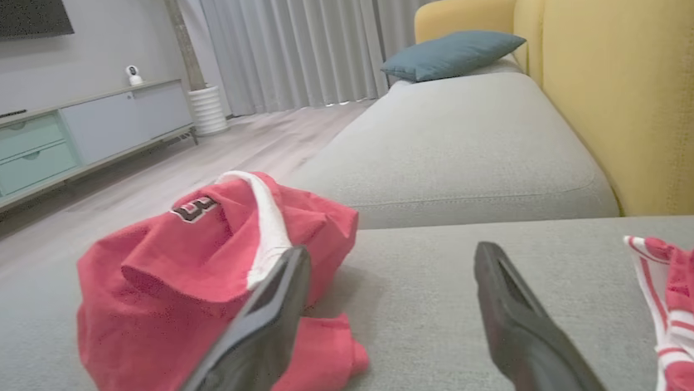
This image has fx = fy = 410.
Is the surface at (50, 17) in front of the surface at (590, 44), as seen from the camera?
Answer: no
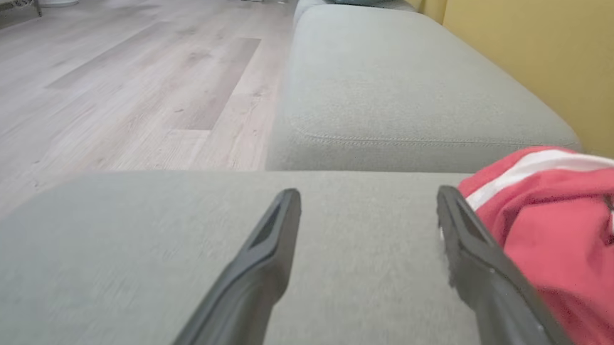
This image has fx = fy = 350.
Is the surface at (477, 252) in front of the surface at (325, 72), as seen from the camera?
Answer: yes
